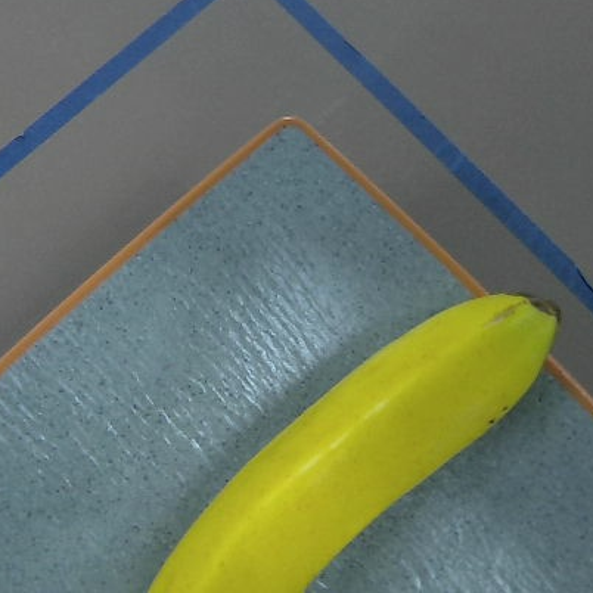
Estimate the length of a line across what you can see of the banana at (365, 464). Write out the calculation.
Physical span ≈ 3.9 cm
Opposite edges: (313, 405), (396, 499)
Span in the image = √((396 − 313)² + (499 − 405)²) = 125 px
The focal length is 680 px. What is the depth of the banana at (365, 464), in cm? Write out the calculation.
Depth = focal length × physical span / span in the image = 680 × 3.9 / 125 = 21.2 cm
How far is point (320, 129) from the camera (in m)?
0.31
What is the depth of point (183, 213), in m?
0.24
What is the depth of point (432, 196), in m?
0.30
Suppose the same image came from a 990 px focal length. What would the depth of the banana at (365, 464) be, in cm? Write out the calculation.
Depth = focal length × physical span / span in the image = 990 × 3.9 / 125 = 30.9 cm
